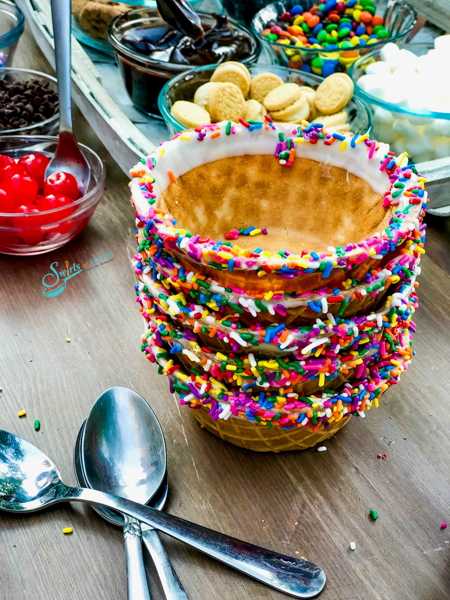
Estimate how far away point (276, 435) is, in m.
0.420
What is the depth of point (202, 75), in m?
0.539
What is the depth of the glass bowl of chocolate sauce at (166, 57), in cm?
57.3
